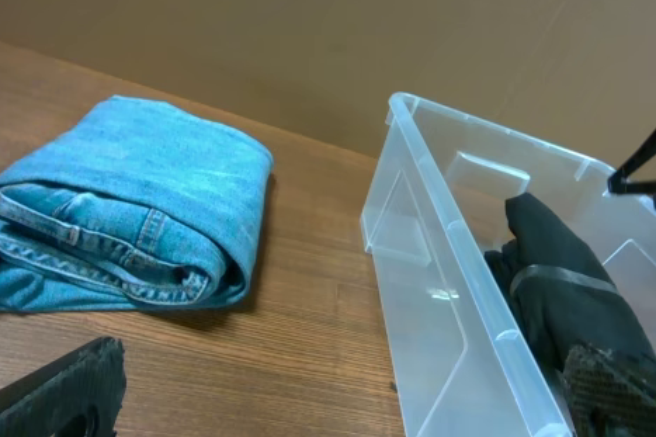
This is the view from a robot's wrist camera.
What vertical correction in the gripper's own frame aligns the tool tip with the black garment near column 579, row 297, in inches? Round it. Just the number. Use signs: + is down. +5
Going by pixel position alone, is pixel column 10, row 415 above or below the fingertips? below
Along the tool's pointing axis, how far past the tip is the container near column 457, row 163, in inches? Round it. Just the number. 15
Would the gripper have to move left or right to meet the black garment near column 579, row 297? right
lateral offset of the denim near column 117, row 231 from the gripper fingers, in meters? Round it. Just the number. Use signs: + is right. -0.14
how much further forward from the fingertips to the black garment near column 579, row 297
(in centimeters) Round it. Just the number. 17
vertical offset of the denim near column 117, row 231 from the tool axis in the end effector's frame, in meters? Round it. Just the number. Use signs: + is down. +0.07
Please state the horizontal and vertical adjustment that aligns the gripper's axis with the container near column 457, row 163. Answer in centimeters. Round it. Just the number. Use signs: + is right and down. (+11, +11)
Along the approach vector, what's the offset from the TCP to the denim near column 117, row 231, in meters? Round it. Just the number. 0.17
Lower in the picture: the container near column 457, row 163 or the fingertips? the fingertips
